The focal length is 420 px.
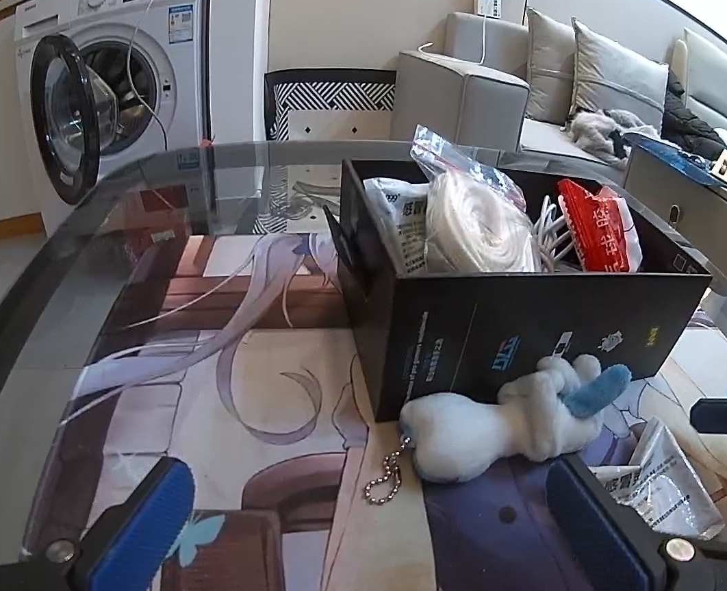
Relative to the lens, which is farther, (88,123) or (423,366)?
(88,123)

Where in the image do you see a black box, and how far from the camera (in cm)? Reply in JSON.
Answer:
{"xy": [517, 320], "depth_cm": 15.2}

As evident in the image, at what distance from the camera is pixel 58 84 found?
84.0cm

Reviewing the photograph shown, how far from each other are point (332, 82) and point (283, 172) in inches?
52.61

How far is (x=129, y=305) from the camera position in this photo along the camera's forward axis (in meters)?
0.227

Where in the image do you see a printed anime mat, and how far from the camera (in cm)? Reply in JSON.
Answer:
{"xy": [264, 430], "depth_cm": 16.7}

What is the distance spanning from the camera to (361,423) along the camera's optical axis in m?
0.173

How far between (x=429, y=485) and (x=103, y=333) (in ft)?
0.625

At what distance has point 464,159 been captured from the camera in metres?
0.222

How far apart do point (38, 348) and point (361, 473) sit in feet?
0.653

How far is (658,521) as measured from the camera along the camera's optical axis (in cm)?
12.5

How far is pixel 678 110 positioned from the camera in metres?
1.316

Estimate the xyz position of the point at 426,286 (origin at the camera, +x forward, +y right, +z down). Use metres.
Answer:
(0.134, 0.020, -0.003)

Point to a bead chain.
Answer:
[384, 484]

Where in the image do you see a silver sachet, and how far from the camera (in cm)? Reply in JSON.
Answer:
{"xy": [661, 485], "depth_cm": 14.0}

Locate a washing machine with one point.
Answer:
(113, 87)

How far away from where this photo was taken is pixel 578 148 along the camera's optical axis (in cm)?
112.1

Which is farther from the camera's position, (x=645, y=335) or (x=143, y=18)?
(x=143, y=18)

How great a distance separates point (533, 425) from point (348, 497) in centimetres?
7.7

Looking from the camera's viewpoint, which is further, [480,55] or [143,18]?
[480,55]

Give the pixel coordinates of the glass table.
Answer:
(31, 307)

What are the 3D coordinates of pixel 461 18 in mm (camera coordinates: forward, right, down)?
(1331, 364, -1076)

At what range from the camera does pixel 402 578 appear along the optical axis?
118mm
